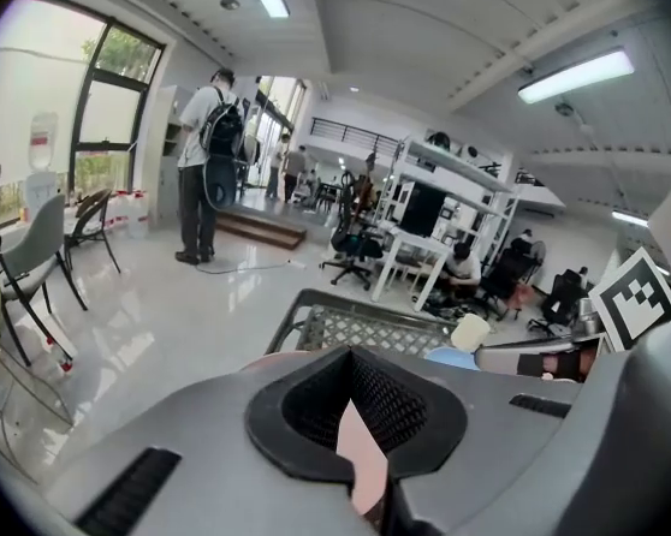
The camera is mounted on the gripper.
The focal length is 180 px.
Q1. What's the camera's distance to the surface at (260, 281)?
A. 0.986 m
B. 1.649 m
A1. B

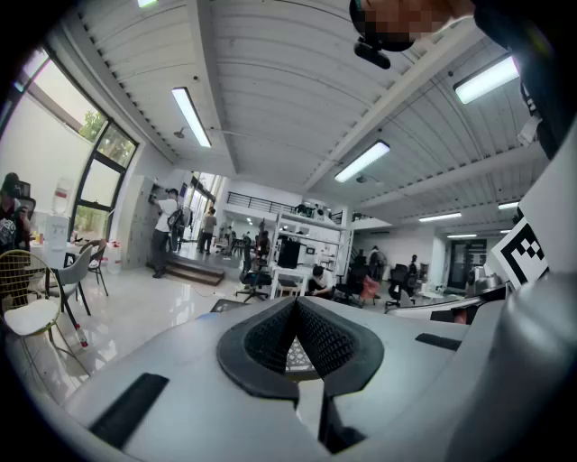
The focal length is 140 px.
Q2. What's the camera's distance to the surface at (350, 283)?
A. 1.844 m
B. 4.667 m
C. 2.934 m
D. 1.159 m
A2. C

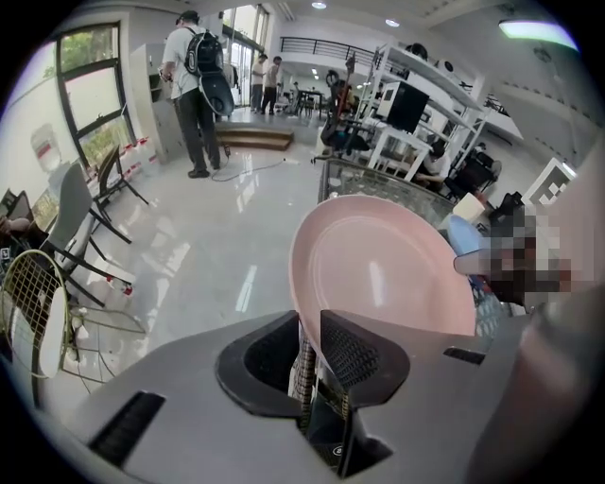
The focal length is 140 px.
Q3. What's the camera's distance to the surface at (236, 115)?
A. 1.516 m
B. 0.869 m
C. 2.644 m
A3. C

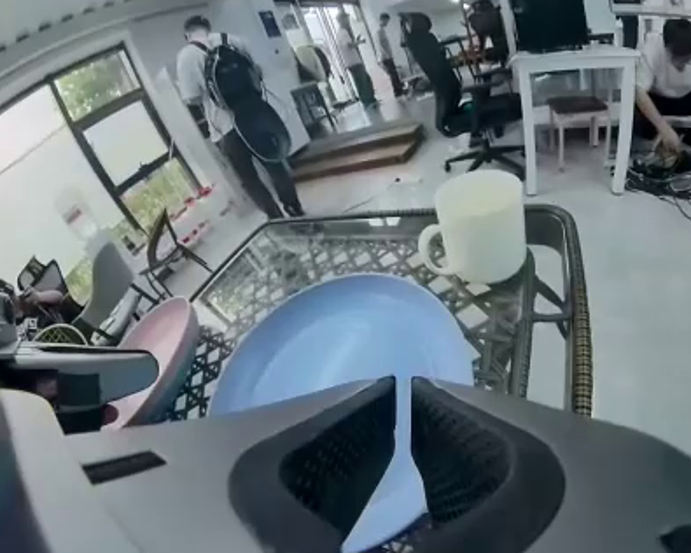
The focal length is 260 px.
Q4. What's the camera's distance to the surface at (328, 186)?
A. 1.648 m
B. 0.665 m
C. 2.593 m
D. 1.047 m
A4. C

